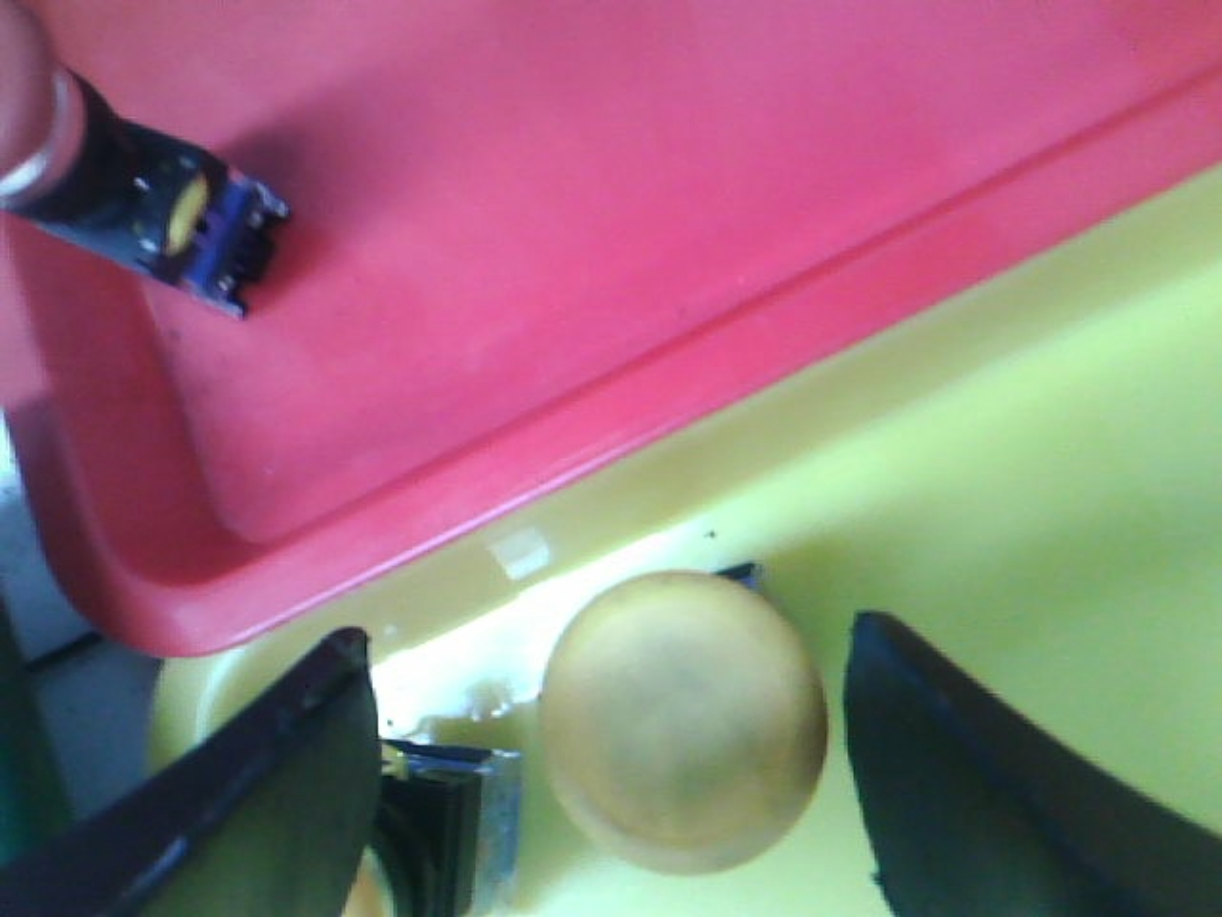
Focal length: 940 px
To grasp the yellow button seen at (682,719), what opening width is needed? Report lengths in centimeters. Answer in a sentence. The real-world width of the yellow button seen at (682,719) is close to 3.8 centimeters.
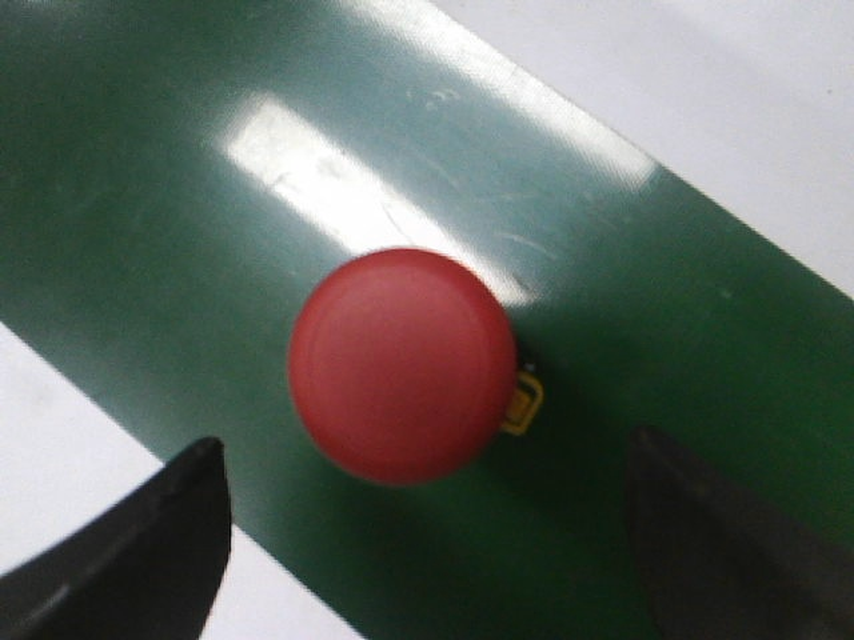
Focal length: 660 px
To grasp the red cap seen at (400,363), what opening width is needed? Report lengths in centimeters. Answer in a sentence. The real-world width of the red cap seen at (400,363) is close to 4.0 centimeters.
